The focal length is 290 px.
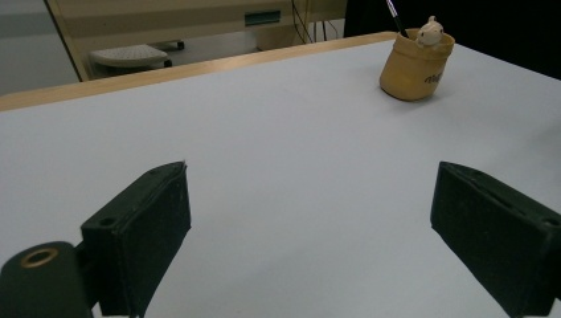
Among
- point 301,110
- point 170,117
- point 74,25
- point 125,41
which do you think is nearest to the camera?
point 170,117

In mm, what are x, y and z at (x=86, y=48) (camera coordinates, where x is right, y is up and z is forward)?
(-833, 474, 1220)

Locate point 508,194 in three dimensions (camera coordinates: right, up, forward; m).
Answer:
(0.058, -0.009, 0.072)

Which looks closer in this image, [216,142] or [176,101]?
[216,142]

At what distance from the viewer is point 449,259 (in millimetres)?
214

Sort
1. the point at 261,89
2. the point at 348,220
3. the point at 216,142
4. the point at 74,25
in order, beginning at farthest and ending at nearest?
1. the point at 74,25
2. the point at 261,89
3. the point at 216,142
4. the point at 348,220

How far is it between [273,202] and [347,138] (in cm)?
12.8

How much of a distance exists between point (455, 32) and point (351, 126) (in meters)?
1.02

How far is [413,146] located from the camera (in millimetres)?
321

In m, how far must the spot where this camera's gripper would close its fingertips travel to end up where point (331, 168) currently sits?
0.18

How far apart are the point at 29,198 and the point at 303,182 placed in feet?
0.77

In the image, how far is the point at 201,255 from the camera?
0.21 meters

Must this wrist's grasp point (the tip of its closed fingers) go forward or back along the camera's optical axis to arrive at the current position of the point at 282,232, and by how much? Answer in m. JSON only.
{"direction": "forward", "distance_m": 0.113}

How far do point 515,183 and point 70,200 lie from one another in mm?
411

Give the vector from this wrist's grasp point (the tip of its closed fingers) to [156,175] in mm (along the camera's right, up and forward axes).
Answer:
(-46, 3, -29)

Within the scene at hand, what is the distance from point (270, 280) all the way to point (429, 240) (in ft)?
0.43

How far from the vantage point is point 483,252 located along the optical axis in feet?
0.24

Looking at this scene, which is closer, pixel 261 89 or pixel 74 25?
pixel 261 89

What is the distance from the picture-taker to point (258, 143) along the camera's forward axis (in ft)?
1.02

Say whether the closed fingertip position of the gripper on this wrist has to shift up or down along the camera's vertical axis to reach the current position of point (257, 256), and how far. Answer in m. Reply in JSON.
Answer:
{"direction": "down", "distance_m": 0.064}

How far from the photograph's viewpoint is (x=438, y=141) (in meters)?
0.33

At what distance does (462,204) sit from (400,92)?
0.35 m

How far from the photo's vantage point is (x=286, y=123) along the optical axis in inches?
13.52

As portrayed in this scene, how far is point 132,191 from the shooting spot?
2.97 inches

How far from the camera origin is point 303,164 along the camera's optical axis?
0.29 meters

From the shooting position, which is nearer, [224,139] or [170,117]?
[224,139]

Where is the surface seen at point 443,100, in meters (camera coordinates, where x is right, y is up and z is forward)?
(0.233, 0.084, 0.408)
